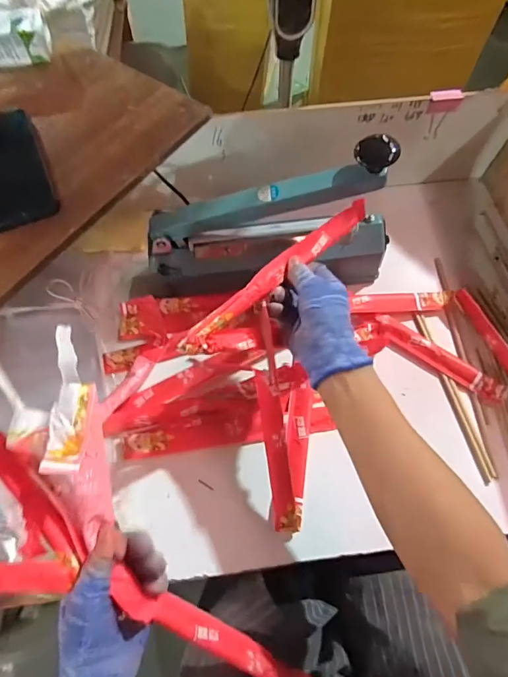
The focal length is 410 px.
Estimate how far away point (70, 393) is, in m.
0.318
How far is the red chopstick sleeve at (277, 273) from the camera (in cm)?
40.5
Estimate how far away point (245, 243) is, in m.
0.452
